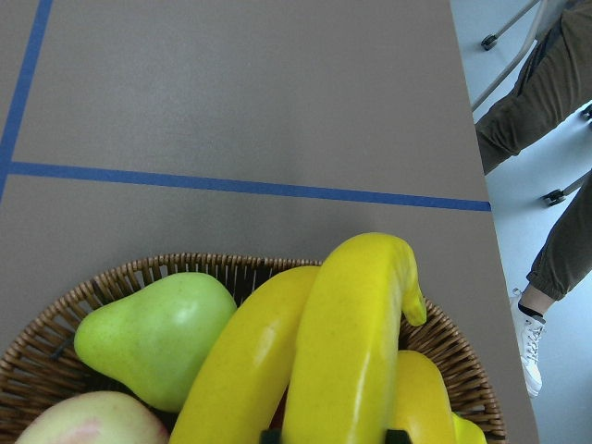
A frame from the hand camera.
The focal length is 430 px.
Do you think the point at (133, 323) or the point at (259, 30) is closer to the camera? -> The point at (133, 323)
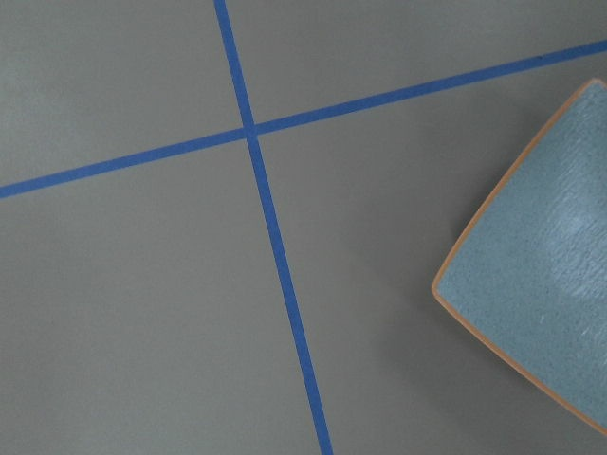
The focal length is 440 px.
Do you think the point at (572, 181) or the point at (428, 59) is closer to the camera? -> The point at (572, 181)
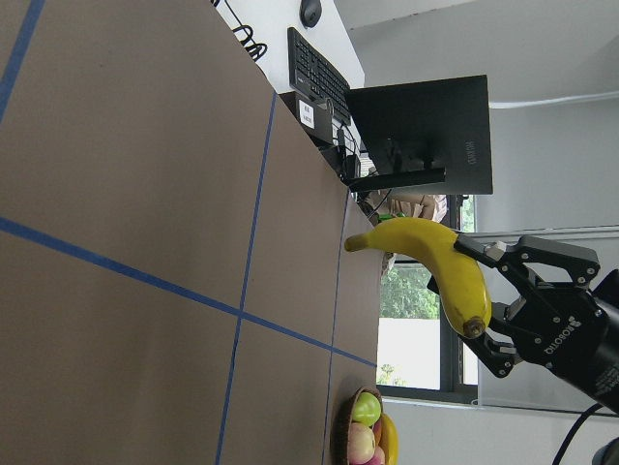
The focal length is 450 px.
Do you think the point at (394, 28) or the point at (131, 204) is closer to the camera? -> The point at (131, 204)
